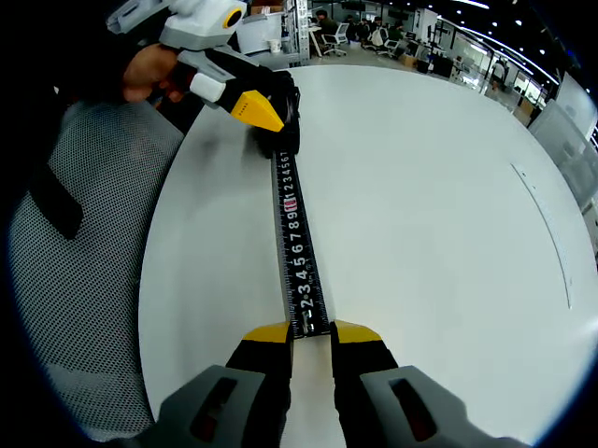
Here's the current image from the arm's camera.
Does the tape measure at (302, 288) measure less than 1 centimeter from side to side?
No.
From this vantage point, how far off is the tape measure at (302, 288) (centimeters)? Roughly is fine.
12
